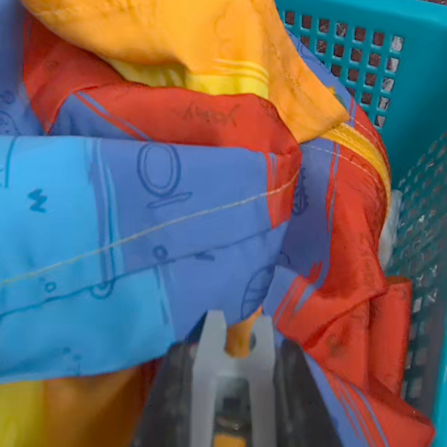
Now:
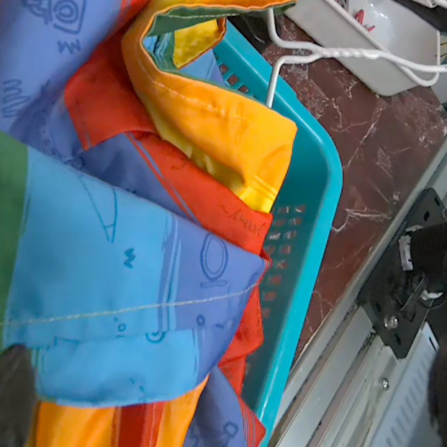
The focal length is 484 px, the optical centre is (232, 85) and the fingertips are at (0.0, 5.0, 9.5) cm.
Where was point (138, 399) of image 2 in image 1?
[67, 370]
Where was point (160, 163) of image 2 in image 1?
[103, 101]
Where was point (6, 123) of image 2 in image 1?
out of view
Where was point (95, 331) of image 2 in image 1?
[17, 298]
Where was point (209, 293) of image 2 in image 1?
[166, 214]
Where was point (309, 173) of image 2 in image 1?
out of view
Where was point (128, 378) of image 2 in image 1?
[62, 346]
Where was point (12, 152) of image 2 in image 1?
out of view
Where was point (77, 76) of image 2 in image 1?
[33, 67]
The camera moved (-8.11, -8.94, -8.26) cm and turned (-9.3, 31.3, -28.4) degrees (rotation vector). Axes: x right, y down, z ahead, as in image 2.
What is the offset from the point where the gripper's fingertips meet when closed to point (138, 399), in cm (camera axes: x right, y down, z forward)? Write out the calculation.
In image 1: (67, 370)
Lens distortion: small
Without the rotation = (67, 370) rotated by (9.3, -31.3, 28.4) degrees = (-486, 155)
Parallax in x = -486 - 138 = -624 px
Pixels from centre = -486 - 232 = -718 px
Depth = (focal length * move right - pixels from centre * move ahead) / parallax = (484 * (-8.11) - (-718) * (-8.26)) / (-624) = (-3925.24 - 5930.68) / (-624) = -9855.92 / (-624) = 15.8 cm
Right of the camera ≈ -3.1 cm
Down from the camera ≈ 9.6 cm
From the fingertips = (right, down, depth) - fingertips = (-3.1, 9.6, 15.8) - (0.0, 5.0, 9.5) = (-3.1, 4.6, 6.3) cm
Between the fingers? no
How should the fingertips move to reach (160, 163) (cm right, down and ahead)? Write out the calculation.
In image 1: (103, 101)
Lens distortion: small
Without the rotation = (103, 101) rotated by (9.3, -31.3, 28.4) degrees = (-230, -160)
Parallax in x = -230 - 160 = -390 px
Pixels from centre = -230 - 232 = -462 px
Depth = (focal length * move right - pixels from centre * move ahead) / parallax = (484 * (-8.11) - (-462) * (-8.26)) / (-390) = (-3925.24 - 3816.12) / (-390) = -7741.36 / (-390) = 19.8 cm
Right of the camera ≈ -3.0 cm
Down from the camera ≈ 3.0 cm
From the fingertips = (right, down, depth) - fingertips = (-3.0, 3.0, 19.8) - (0.0, 5.0, 9.5) = (-3.0, -2.0, 10.3) cm
Between the fingers? no
